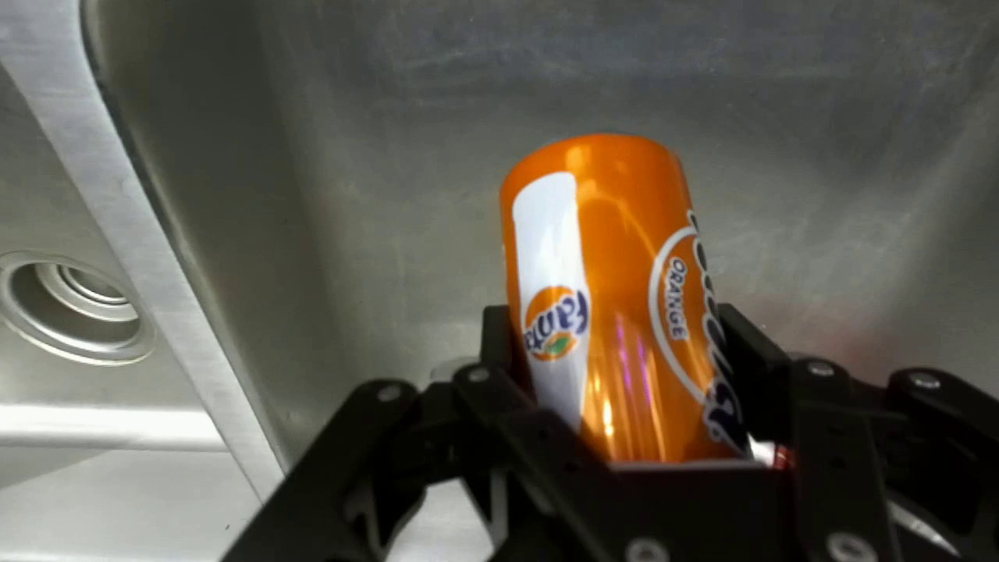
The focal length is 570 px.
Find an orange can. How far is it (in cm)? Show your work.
Location: (616, 243)
Endpoints: (514, 331), (712, 284)
Size in pixels = sqrt((712 - 514)^2 + (331 - 284)^2) = 204 px
Physical size ≈ 5.2 cm
Distance = focal length * physical size / size in pixels = 570 * 5.2 / 204 = 14.5 cm
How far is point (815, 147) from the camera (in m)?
0.30
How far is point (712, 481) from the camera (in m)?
0.09
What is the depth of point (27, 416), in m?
0.46
